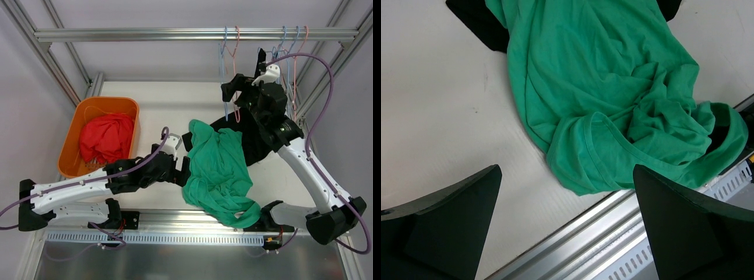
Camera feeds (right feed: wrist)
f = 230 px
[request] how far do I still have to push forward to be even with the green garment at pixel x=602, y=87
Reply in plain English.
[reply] Looks like 183 millimetres.
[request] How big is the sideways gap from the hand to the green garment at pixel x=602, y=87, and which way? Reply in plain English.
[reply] 49 millimetres to the right, approximately.
